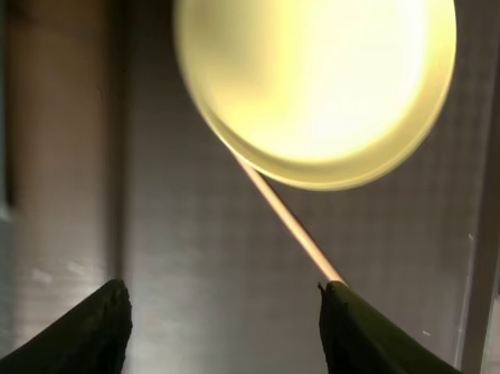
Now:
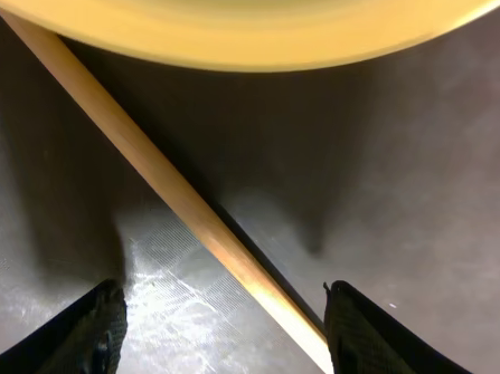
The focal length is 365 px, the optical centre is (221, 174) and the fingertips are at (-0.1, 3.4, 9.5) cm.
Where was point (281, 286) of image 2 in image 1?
[324, 255]
